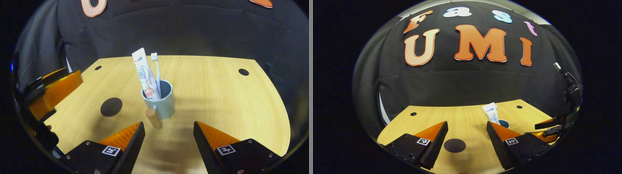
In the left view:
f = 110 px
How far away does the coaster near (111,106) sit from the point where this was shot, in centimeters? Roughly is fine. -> approximately 36 centimeters
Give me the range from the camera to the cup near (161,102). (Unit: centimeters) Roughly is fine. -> approximately 23 centimeters
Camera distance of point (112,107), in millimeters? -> approximately 360 millimeters
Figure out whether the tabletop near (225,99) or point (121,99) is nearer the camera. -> the tabletop near (225,99)
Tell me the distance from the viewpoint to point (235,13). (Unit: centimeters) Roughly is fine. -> approximately 23 centimeters
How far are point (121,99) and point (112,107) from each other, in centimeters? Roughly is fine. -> approximately 5 centimeters
